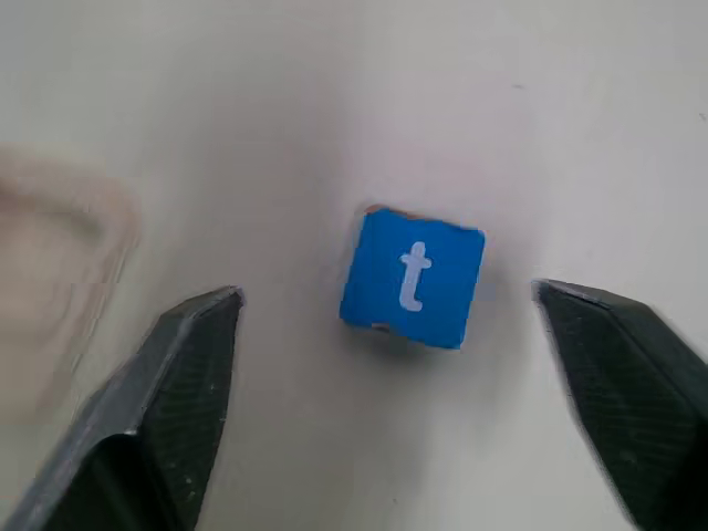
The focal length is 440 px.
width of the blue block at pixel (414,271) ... 1.2 inches
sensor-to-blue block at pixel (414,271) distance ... 4.1 inches
